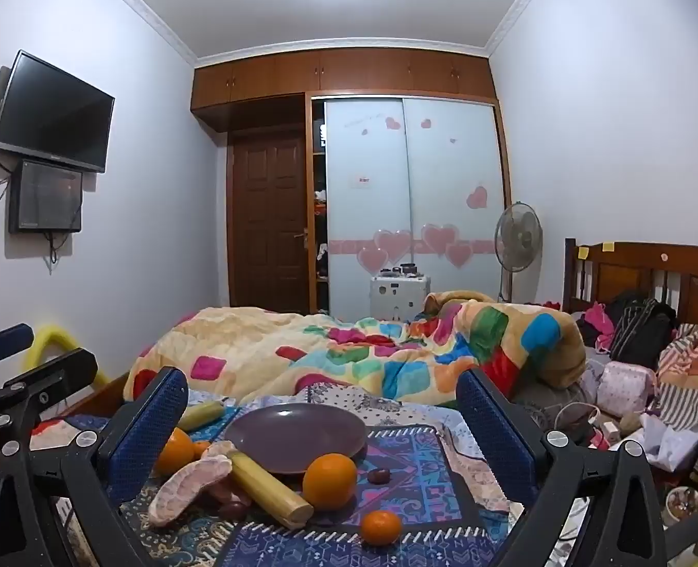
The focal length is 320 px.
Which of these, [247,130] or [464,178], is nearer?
[464,178]

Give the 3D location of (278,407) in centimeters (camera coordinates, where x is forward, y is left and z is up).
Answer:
(48.5, 11.3, -20.3)

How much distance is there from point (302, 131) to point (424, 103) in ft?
4.019

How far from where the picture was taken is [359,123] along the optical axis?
87.78 inches

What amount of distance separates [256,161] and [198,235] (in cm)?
93.5

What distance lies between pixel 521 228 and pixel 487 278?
621 millimetres

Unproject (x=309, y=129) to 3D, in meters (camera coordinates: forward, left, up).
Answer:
(2.210, 0.285, 1.174)

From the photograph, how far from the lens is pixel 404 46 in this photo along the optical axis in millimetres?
2069

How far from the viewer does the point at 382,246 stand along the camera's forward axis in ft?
7.599

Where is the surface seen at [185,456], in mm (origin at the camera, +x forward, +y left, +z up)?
(301, 189, -207)

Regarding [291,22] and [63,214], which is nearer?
[63,214]

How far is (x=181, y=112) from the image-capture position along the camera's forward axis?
2053mm

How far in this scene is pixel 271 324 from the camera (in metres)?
1.135

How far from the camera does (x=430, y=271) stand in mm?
2303

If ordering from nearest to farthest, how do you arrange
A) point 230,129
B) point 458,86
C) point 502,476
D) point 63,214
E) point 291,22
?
point 502,476 → point 63,214 → point 291,22 → point 458,86 → point 230,129

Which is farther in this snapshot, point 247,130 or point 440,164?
point 247,130

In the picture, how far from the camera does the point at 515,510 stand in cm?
23.9

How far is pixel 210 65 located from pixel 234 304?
2.325 metres

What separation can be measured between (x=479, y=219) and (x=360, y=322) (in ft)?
4.800

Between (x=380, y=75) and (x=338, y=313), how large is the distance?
190.7cm

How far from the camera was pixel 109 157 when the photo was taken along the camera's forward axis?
1308mm

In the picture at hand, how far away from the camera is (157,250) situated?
189.8 cm

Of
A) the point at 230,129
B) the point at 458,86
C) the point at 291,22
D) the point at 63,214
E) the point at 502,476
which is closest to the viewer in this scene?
the point at 502,476
